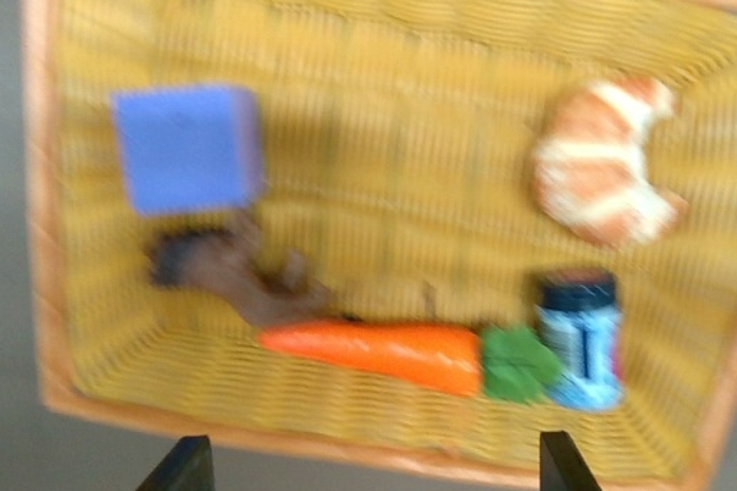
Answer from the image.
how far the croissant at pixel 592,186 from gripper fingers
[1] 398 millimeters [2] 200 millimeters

2

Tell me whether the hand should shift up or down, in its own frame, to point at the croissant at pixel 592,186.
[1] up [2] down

1

